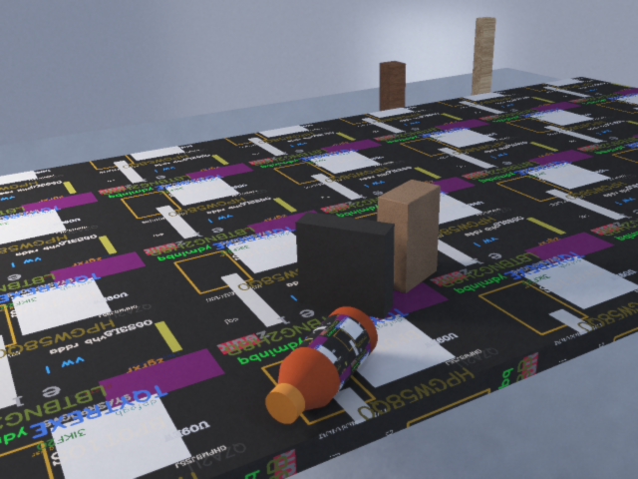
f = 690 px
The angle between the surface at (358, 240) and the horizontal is 90°.
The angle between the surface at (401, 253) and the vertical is 0°.
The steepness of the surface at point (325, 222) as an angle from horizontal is 2°.
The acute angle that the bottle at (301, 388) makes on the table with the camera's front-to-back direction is 30°.
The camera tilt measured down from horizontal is 24°.
